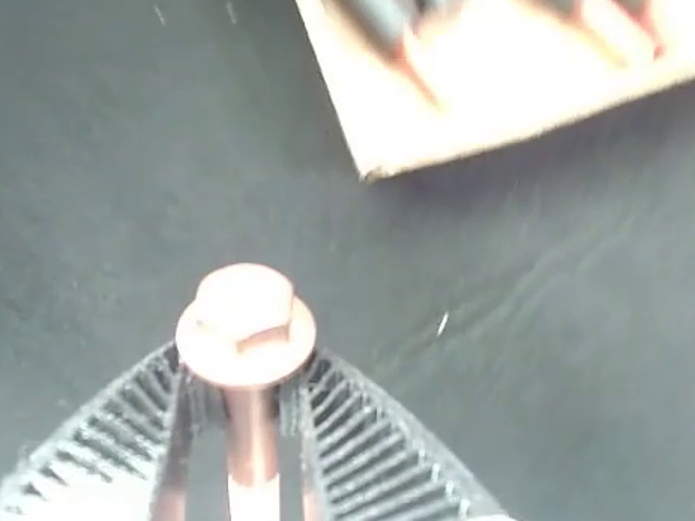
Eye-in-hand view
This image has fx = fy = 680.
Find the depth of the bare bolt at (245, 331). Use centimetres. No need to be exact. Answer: 11 cm
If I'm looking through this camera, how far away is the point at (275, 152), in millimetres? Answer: 231 mm
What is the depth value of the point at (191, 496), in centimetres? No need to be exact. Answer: 23 cm
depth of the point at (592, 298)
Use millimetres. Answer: 235 mm
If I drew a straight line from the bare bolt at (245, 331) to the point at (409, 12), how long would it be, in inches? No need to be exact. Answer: 6 in
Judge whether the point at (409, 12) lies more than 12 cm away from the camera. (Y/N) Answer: Y
